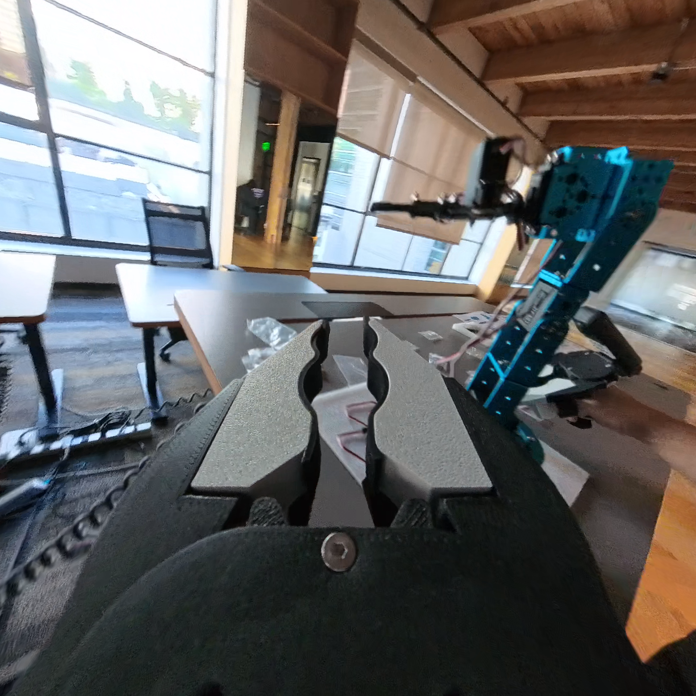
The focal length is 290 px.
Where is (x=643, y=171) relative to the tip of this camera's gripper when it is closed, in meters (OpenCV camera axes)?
(0.189, -0.098, 0.033)

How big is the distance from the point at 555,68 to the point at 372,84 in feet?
7.013

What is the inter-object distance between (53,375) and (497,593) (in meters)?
2.312

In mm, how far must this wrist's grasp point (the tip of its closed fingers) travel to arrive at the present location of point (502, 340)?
213

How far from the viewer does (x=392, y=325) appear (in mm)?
742

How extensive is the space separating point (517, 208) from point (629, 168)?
63 mm

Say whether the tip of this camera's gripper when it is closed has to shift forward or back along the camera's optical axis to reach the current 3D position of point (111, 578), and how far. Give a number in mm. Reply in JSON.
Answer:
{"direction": "back", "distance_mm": 102}

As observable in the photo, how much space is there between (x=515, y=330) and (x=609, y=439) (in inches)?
16.05

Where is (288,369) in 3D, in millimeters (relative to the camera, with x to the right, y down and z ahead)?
(-20, 7, 99)

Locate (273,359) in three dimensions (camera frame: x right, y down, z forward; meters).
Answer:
(-0.027, 0.004, 0.105)

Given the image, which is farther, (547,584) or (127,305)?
(127,305)

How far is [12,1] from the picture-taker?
1916 millimetres

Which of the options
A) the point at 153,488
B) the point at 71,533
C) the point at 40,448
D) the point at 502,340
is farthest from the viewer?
the point at 40,448

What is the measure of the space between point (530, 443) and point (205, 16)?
385.3 centimetres

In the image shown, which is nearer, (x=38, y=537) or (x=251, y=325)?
(x=251, y=325)

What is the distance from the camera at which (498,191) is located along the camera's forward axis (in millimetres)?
205

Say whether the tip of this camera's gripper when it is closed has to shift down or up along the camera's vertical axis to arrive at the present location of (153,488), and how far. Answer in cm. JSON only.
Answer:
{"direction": "down", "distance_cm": 4.5}

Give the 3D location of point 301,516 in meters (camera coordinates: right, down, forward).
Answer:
(-0.040, 0.147, 0.255)

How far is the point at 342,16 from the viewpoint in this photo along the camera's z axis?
2649 mm

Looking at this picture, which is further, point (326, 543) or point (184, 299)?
point (184, 299)

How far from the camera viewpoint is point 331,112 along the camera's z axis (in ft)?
9.295

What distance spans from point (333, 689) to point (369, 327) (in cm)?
10.1

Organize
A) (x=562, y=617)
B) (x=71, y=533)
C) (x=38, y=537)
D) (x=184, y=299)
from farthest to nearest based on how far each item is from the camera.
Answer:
1. (x=38, y=537)
2. (x=71, y=533)
3. (x=184, y=299)
4. (x=562, y=617)

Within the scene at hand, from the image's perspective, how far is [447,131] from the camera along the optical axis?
13.954 ft

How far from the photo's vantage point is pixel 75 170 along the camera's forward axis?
8.057 feet

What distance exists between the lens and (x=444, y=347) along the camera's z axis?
703 mm

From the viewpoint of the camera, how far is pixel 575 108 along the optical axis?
419.6cm
